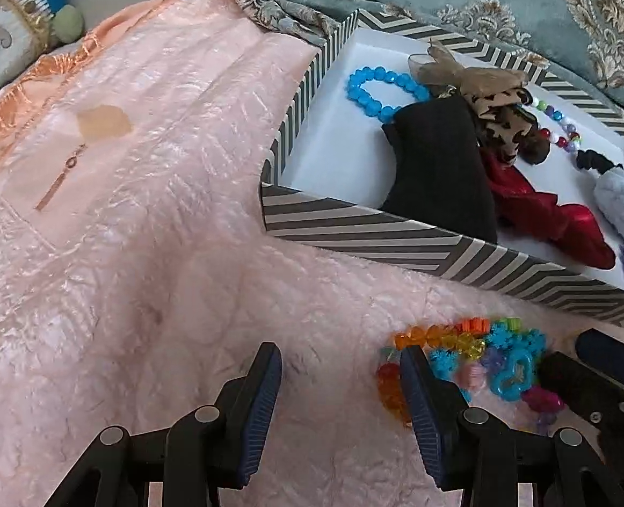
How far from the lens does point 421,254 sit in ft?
0.420

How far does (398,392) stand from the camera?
11.5 centimetres

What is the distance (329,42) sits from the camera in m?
0.187

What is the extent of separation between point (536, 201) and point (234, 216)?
0.471 ft

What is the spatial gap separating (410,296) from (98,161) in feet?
0.681

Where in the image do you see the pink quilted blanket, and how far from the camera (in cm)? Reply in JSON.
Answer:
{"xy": [102, 257], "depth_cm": 11.5}

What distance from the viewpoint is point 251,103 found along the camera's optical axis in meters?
0.184

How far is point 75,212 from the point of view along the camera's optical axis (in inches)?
6.31

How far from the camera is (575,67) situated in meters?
0.249

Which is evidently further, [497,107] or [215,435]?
[497,107]

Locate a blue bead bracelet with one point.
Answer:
(381, 91)

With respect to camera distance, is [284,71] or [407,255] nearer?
[407,255]

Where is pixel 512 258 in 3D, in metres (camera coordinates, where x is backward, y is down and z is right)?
(-0.112, 0.001, 0.078)

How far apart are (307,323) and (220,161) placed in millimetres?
93

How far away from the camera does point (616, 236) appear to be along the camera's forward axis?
0.537 ft

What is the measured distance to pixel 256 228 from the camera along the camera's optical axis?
15.1cm

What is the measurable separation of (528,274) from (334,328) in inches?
3.36

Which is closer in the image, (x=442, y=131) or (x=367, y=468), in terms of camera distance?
(x=367, y=468)

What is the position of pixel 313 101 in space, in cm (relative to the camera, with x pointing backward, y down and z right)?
(-17.9, -8.9, 0.0)
